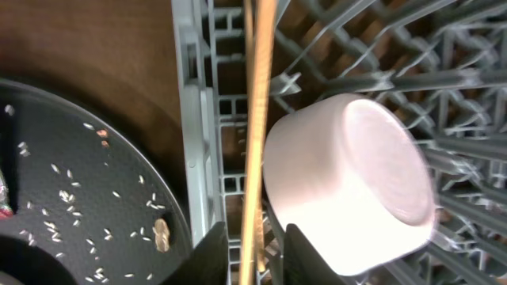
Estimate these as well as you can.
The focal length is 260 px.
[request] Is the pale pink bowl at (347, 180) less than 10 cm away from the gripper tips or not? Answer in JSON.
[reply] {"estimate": true}
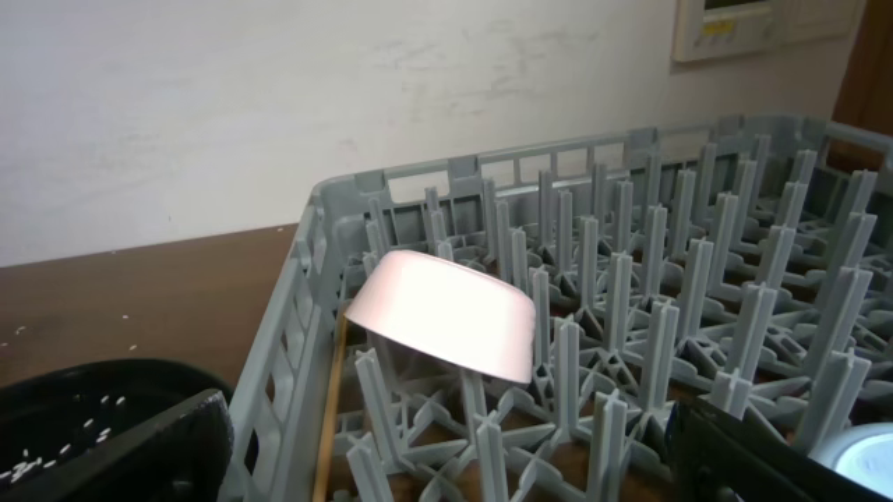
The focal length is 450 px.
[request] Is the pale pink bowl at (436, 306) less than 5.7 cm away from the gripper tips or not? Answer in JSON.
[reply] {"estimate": false}
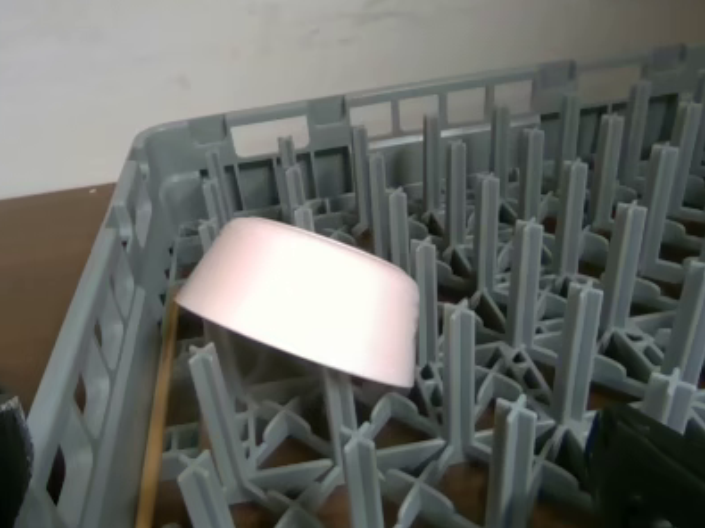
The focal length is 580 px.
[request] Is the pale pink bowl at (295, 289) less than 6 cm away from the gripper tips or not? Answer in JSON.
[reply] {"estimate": false}
